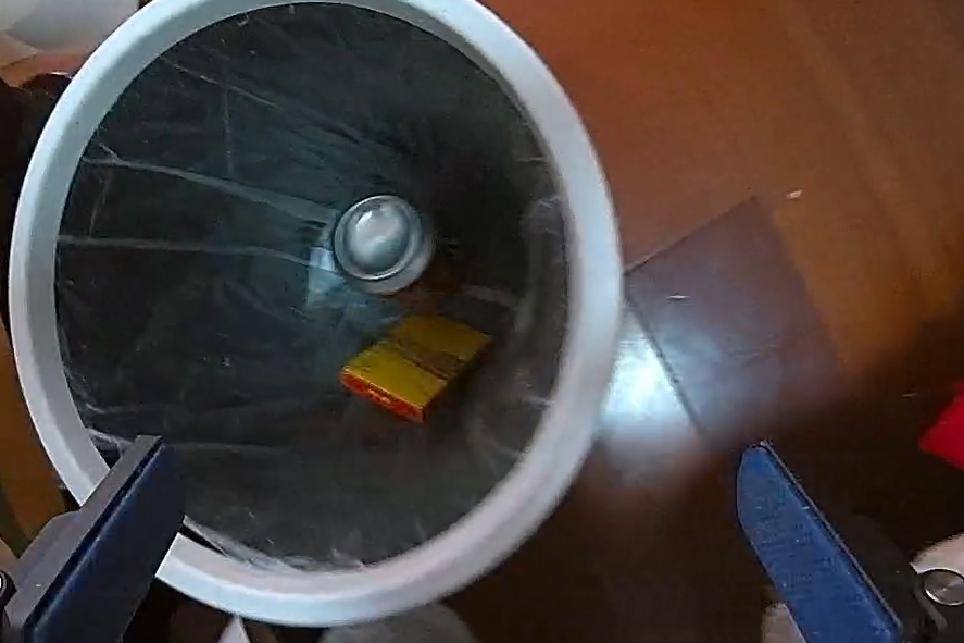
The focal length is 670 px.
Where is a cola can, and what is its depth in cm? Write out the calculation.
Position in the image: (382, 243)
Edge pixels: (342, 214), (424, 271)
Apparent size = sqrt((424 - 342)^2 + (271 - 214)^2) = 100 px
Physical size ≈ 5.4 cm
Depth = focal length * physical size / apparent size = 670 * 5.4 / 100 = 36.2 cm
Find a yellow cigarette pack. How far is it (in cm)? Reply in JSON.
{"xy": [417, 368], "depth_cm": 41.9}
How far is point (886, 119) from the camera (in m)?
0.45
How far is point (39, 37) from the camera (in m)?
0.48
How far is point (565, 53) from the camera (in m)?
0.49
